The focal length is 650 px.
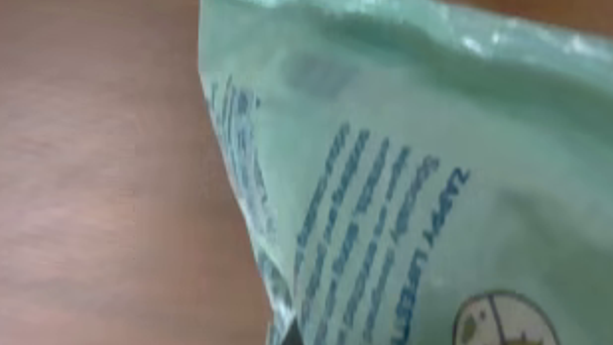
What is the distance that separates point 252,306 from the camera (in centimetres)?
17.4

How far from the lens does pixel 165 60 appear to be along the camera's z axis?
0.147m

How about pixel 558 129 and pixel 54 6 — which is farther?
pixel 54 6

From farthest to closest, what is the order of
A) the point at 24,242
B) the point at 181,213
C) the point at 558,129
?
the point at 24,242 > the point at 181,213 > the point at 558,129

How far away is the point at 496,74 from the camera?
119mm

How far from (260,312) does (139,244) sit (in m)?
0.036

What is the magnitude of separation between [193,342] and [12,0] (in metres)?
0.099

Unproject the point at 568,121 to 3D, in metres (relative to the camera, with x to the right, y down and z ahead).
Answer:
(0.050, -0.009, 0.117)

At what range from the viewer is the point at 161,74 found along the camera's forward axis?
149mm

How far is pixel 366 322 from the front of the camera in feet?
0.240

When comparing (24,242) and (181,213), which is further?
(24,242)

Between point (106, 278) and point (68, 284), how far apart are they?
13 millimetres

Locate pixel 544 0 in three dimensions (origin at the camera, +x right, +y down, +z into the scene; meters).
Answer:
(0.044, -0.032, 0.113)

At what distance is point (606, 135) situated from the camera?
11.7cm

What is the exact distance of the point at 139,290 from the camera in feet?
0.604

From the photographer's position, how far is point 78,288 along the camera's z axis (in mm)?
192

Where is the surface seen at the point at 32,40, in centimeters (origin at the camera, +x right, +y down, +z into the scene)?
(-6.3, -3.1, 15.6)

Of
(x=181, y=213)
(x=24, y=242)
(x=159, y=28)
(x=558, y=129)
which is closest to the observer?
(x=558, y=129)

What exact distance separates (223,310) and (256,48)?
7.8 centimetres

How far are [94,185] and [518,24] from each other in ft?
0.369

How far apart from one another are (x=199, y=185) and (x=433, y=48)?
0.069 meters

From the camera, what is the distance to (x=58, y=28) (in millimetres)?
152
